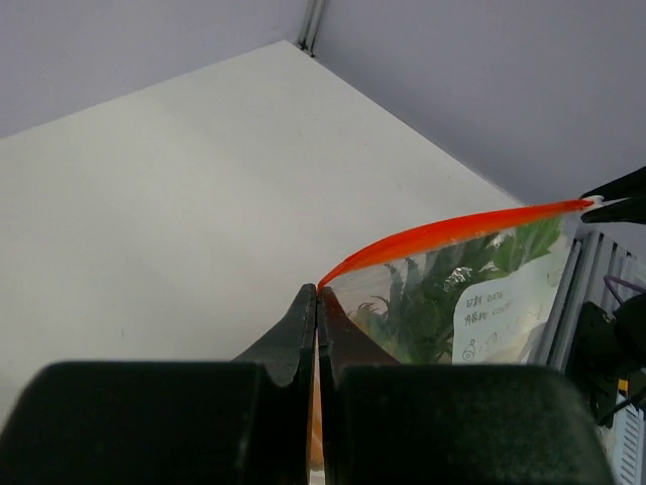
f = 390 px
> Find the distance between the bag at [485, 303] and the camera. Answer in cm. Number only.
23
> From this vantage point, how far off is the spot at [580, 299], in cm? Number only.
63
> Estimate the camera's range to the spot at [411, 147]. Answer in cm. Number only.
74
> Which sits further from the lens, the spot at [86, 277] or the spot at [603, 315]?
spot at [603, 315]
